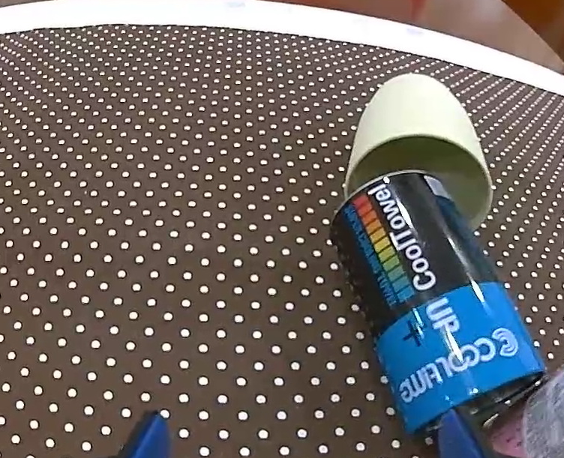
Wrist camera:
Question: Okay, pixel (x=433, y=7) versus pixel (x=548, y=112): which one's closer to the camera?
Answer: Pixel (x=548, y=112)

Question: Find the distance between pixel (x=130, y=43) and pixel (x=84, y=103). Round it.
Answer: 0.10 m

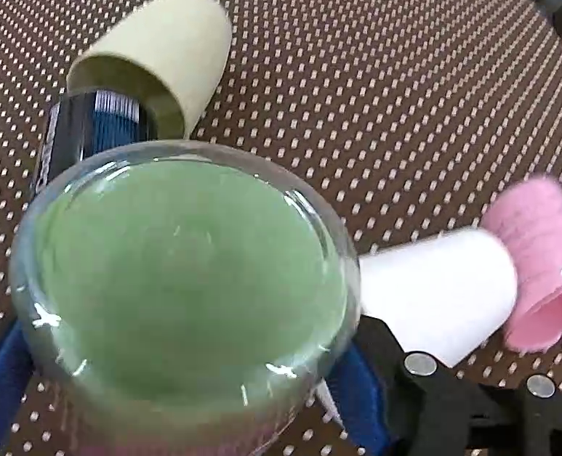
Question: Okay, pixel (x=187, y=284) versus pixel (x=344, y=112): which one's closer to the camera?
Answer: Pixel (x=187, y=284)

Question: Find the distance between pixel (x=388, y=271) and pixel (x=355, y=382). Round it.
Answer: 0.08 m

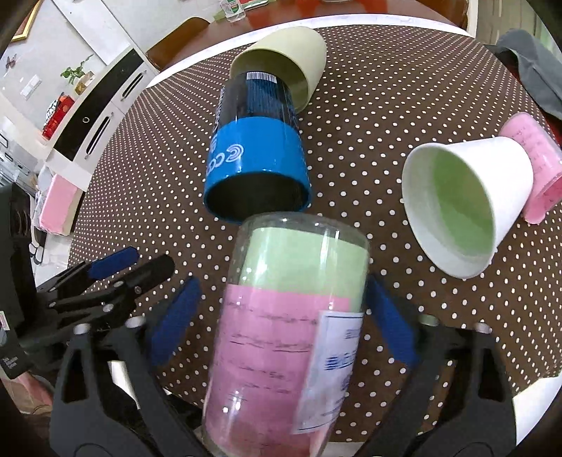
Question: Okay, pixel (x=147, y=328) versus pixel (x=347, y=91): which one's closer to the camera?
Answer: Pixel (x=147, y=328)

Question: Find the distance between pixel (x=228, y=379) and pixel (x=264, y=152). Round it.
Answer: 0.11 m

